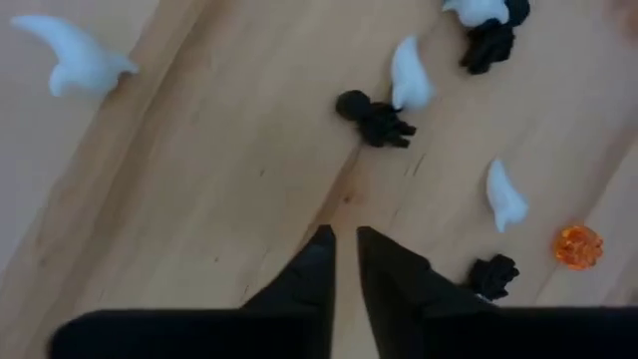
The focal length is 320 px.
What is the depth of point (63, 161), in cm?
11.8
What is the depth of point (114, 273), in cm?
12.9
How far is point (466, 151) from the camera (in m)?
0.155
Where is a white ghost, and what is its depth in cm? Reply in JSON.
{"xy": [90, 68], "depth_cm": 11.1}
